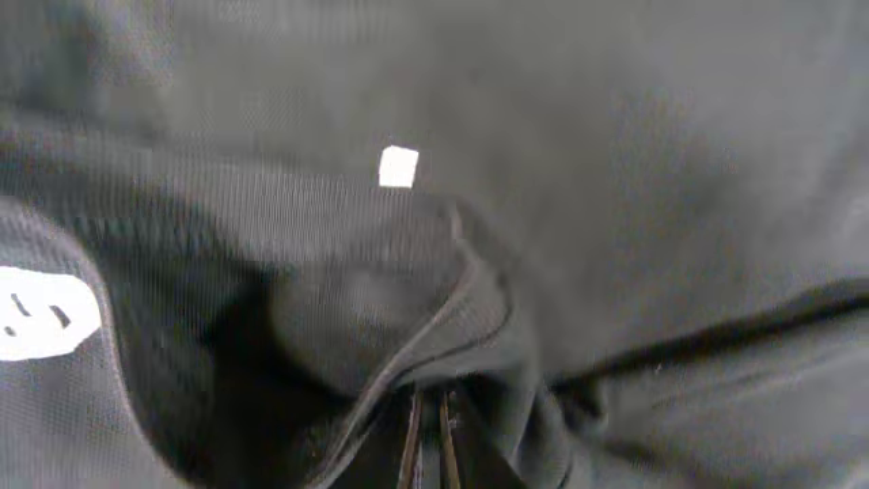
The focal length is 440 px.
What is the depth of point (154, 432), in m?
0.104
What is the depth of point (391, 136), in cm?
11.3
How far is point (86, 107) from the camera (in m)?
0.096
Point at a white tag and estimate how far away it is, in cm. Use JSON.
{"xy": [397, 167], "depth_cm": 11.4}
